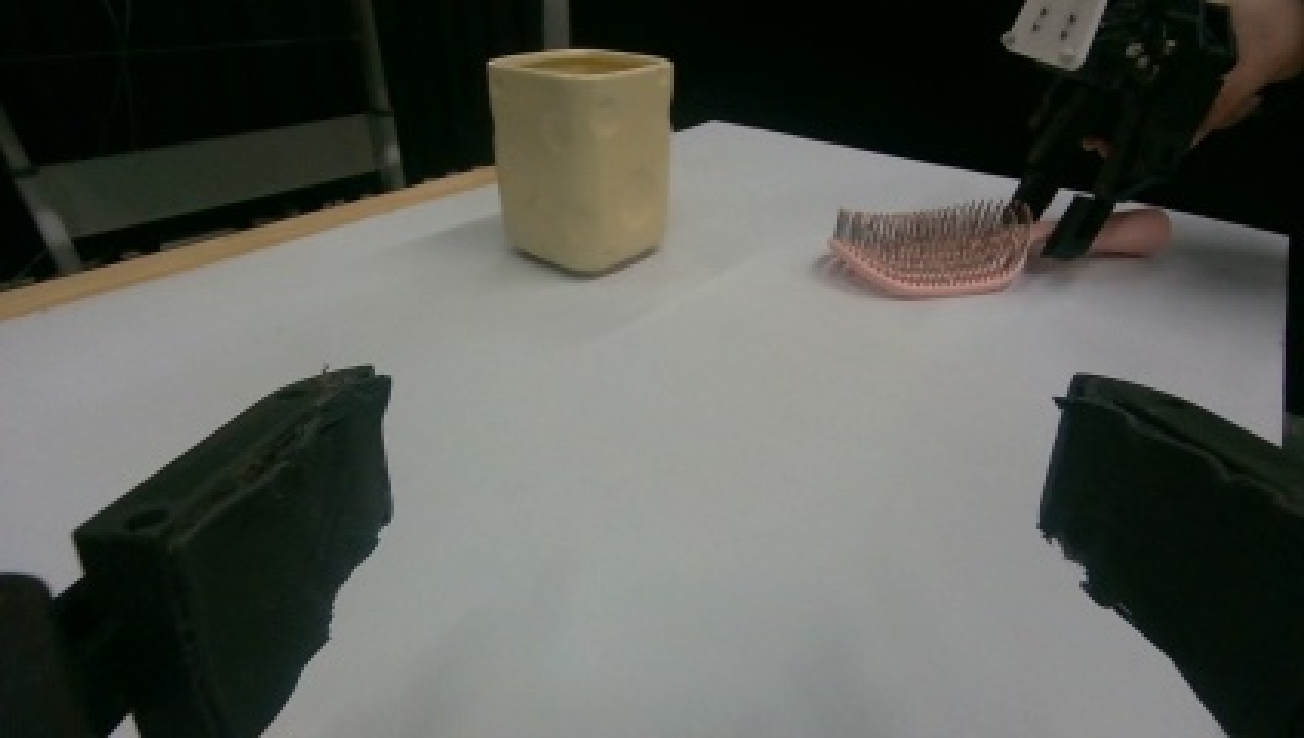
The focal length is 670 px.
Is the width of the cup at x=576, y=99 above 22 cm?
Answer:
no
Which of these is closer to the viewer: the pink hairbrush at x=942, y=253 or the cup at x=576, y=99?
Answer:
the cup
